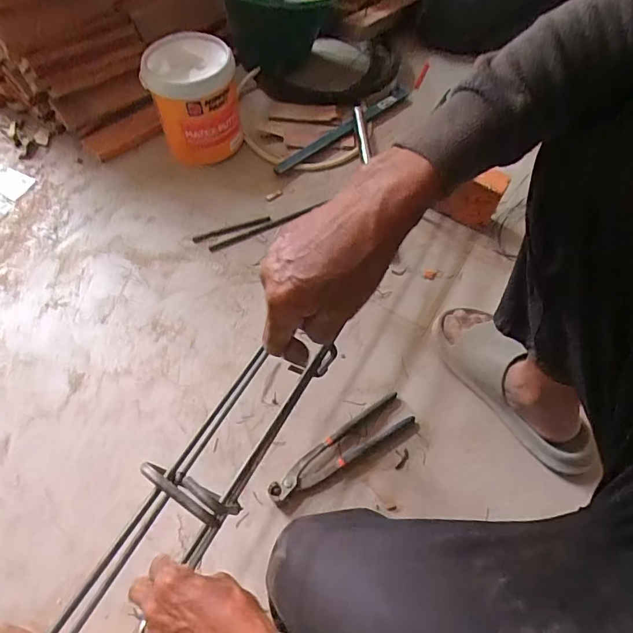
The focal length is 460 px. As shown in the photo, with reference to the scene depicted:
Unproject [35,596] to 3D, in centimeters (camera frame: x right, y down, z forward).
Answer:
(-31.6, 31.6, 52.0)

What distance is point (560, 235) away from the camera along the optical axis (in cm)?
35.0

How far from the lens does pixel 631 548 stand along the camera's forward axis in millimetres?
326

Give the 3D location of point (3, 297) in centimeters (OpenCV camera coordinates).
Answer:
(-48.0, -3.0, 70.8)

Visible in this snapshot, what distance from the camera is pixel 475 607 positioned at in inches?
13.79

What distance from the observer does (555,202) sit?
13.46 inches

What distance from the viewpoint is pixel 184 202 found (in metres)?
0.83

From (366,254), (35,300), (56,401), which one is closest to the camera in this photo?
(366,254)

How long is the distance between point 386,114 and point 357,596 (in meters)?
0.87

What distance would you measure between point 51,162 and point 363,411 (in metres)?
0.73

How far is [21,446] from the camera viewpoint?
23.62 inches

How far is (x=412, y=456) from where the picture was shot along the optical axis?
2.059 ft

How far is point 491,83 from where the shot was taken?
0.910 ft

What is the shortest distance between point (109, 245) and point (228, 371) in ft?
1.02

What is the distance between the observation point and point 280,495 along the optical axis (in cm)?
57.5

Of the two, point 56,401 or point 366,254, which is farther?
point 56,401

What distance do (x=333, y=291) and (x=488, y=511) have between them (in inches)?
17.86

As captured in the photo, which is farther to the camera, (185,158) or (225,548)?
(185,158)

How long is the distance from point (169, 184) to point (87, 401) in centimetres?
40.2

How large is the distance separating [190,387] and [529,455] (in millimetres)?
478

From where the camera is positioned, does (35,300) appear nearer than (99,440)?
No

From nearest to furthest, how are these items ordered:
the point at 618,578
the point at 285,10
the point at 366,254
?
the point at 366,254 → the point at 618,578 → the point at 285,10

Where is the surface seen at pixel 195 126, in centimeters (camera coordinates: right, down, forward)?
(-21.0, -33.2, 80.5)
